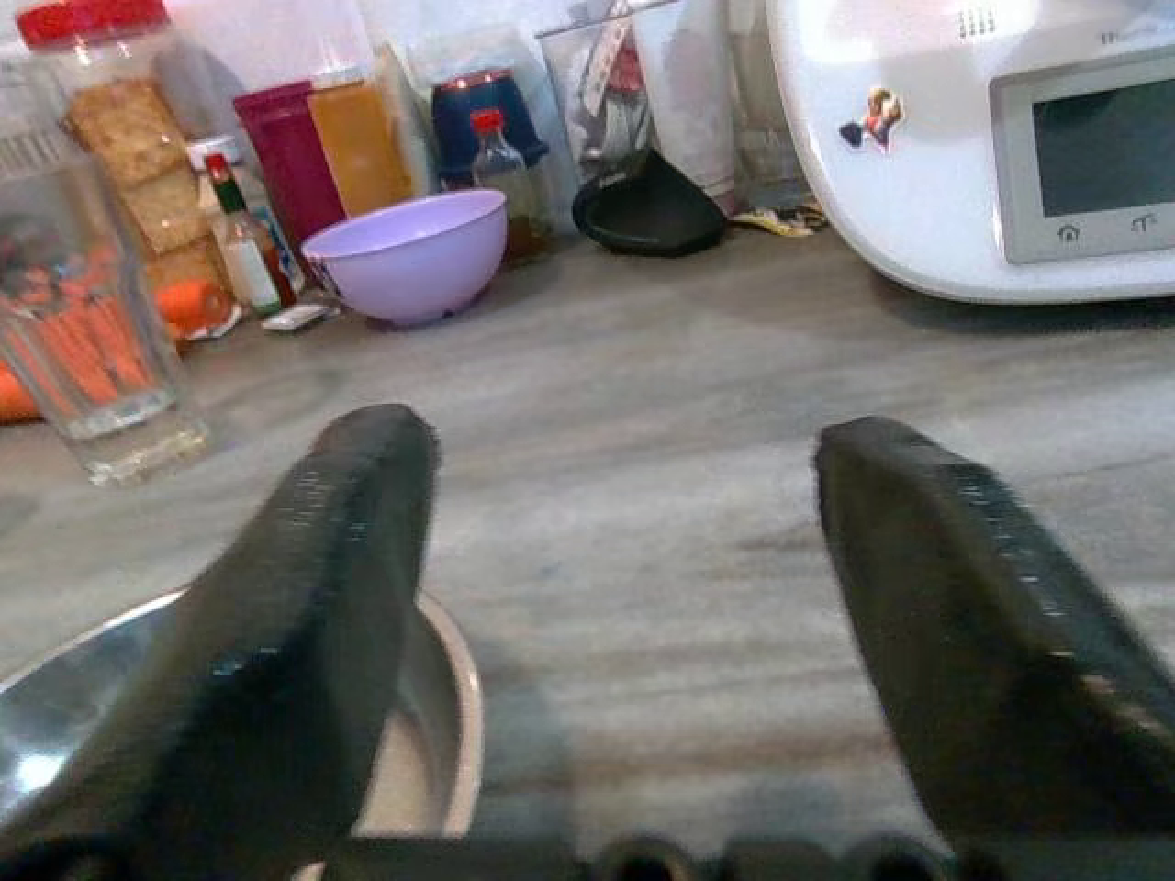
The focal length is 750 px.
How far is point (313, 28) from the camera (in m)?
0.639
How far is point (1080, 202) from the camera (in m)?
0.287
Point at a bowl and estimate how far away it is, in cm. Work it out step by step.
Location: (414, 261)
Edge pixels: (328, 286), (505, 237)
Apparent size = √((505 − 328)² + (286 − 237)²) = 184 px
True size ≈ 12.0 cm
Distance from the camera = focal length × true size / apparent size = 750 × 12.0 / 184 = 48.9 cm
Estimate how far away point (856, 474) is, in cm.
9.1
